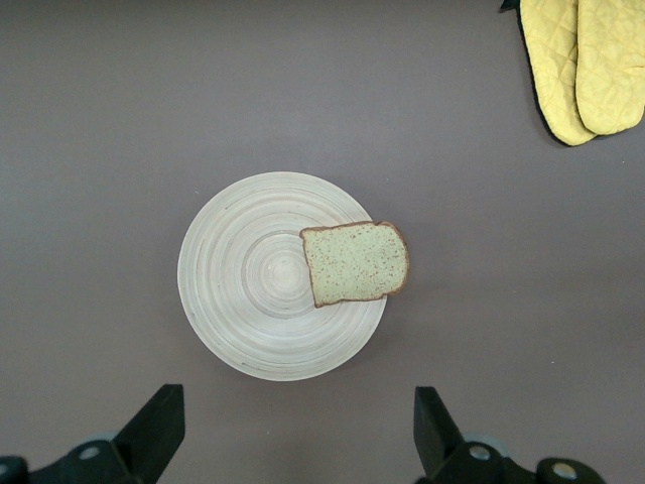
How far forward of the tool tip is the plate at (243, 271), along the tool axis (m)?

0.413 meters.

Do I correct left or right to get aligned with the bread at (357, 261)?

My answer: right.

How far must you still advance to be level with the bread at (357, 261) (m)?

0.373 meters in the pointing direction.

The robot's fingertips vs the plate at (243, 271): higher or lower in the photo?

The robot's fingertips are lower in the photo.

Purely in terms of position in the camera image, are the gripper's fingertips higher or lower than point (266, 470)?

The gripper's fingertips are higher in the camera image.

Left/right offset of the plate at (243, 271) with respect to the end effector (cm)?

11.2 centimeters left, roughly.

